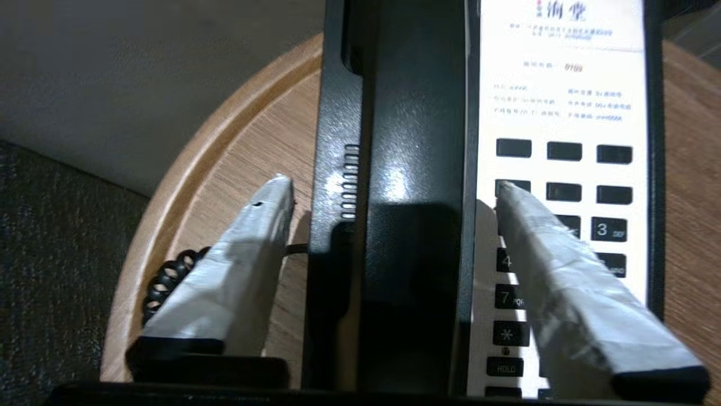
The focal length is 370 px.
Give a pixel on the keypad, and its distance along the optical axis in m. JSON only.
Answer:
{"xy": [563, 192], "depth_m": 0.166}

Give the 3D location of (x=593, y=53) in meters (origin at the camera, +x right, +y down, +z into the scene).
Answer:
(0.107, -0.072, 0.171)

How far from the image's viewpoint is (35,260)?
1.132 ft

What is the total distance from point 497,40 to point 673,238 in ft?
0.55

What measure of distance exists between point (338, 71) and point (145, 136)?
0.36 meters

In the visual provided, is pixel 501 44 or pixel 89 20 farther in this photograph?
pixel 89 20

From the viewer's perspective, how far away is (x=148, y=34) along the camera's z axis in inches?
11.11

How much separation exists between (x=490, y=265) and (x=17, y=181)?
1.435 feet

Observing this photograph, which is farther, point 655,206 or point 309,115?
point 309,115

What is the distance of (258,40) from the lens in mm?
331

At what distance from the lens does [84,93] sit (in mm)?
320

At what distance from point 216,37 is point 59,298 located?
0.975ft

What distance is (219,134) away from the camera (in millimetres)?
207

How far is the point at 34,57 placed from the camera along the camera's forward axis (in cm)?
26.7

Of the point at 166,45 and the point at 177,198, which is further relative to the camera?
the point at 166,45

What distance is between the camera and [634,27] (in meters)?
0.17

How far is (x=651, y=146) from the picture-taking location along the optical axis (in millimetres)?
166

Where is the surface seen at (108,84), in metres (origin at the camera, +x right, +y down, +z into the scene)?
(-0.224, -0.109, 0.320)

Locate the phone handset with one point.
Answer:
(417,170)
